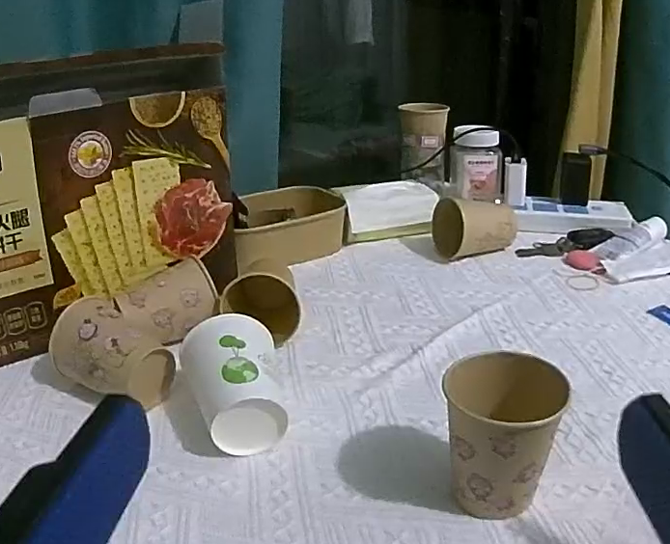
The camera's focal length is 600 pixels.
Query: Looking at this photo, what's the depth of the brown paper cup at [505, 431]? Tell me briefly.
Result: Roughly 11.6 in.
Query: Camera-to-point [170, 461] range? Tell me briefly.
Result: Approximately 15.3 in.
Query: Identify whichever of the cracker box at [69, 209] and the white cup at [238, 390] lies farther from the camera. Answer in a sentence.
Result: I'd go with the cracker box.
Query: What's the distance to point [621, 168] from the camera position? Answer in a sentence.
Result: The depth is 47.1 in.
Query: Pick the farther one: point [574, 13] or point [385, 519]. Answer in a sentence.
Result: Point [574, 13] is further.
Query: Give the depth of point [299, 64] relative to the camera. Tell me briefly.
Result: Approximately 63.7 in.
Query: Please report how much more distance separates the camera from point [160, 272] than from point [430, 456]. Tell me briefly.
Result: Roughly 5.5 in farther from the camera.
